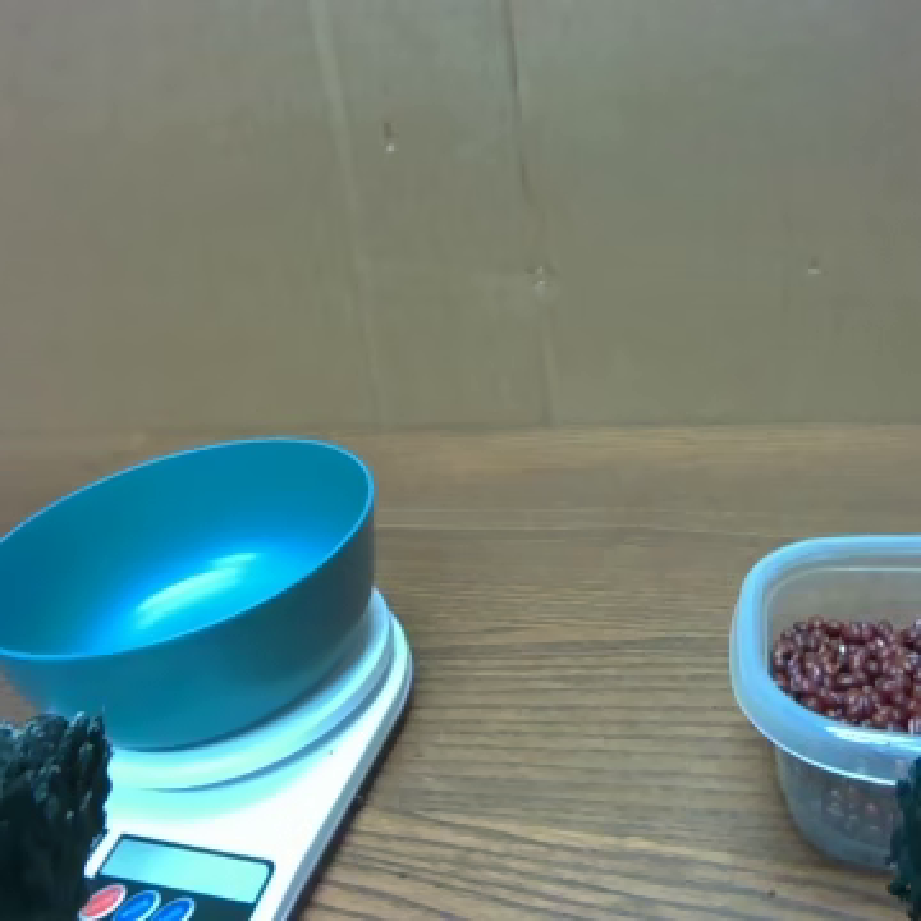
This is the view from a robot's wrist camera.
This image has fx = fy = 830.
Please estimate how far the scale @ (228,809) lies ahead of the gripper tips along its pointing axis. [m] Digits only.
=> 0.153
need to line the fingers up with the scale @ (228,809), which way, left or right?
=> left
